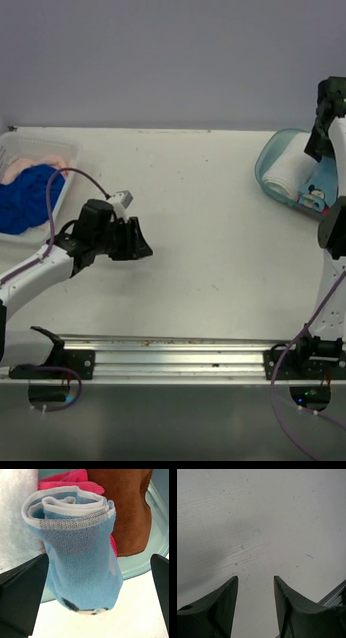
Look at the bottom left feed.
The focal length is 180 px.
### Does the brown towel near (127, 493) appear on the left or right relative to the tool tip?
right

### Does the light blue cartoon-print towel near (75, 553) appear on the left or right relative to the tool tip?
left

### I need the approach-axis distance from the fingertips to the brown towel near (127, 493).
approximately 116 millimeters

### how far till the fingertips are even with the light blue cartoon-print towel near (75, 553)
approximately 5 millimeters

